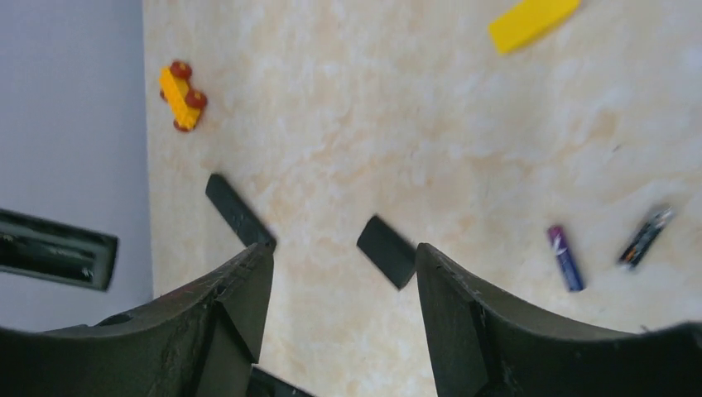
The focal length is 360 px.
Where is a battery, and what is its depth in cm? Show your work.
Position in the image: (556, 236)
Opposite edges: (553, 226), (577, 291)
Size in pixels = √((577 - 553)² + (291 - 226)²) = 69 px
Physical size ≈ 4.4 cm
Depth = focal length × physical size / size in pixels = 360 × 4.4 / 69 = 23.0 cm
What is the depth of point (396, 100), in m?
0.318
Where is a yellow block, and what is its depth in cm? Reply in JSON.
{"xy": [527, 16], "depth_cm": 23.6}
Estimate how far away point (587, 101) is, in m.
0.230
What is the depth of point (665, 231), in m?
0.208
